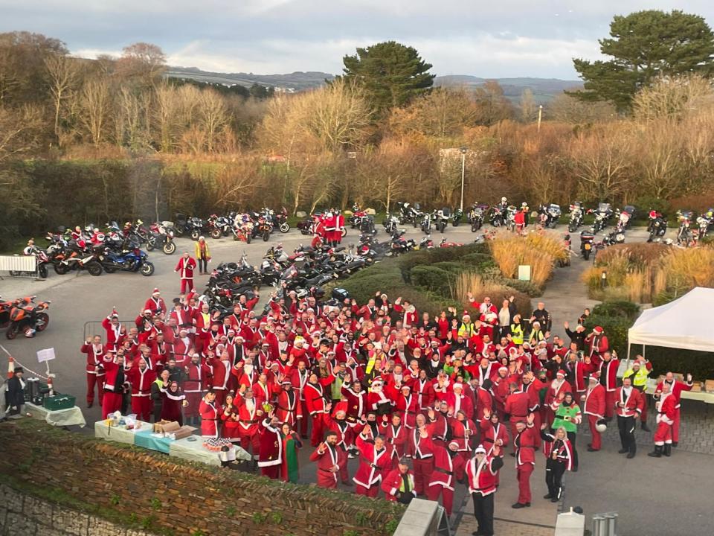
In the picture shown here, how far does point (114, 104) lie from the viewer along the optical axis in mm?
53938

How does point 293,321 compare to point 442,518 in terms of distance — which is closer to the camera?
point 442,518

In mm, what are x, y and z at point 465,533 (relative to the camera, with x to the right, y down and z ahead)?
(1288, 3134, 9695)

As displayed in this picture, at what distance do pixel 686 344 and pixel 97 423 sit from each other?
9.39 m

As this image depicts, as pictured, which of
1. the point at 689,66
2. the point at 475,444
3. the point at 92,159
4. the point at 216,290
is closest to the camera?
the point at 475,444

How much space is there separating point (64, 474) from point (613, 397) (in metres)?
8.12

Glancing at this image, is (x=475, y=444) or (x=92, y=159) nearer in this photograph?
(x=475, y=444)

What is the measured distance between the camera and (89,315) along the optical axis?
20.3 metres

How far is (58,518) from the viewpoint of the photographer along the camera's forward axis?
11.4 m

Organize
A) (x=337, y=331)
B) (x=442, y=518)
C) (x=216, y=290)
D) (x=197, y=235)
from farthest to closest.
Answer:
1. (x=197, y=235)
2. (x=216, y=290)
3. (x=337, y=331)
4. (x=442, y=518)

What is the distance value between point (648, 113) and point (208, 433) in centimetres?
4406

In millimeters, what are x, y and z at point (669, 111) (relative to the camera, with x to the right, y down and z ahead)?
(18931, -9477, 49656)

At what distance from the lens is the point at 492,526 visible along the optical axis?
9.69m

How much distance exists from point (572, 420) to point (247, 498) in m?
4.44

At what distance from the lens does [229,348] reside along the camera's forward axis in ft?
44.9

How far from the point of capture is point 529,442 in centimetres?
1024

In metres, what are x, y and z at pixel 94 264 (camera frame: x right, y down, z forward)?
(-7.80, -0.10, 24.34)

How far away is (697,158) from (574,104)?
99.3 feet

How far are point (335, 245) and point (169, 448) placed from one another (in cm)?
1949

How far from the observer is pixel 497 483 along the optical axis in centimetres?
995

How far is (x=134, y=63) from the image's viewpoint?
63.6 meters

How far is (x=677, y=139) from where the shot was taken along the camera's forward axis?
1676 inches

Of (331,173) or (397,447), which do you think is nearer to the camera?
(397,447)
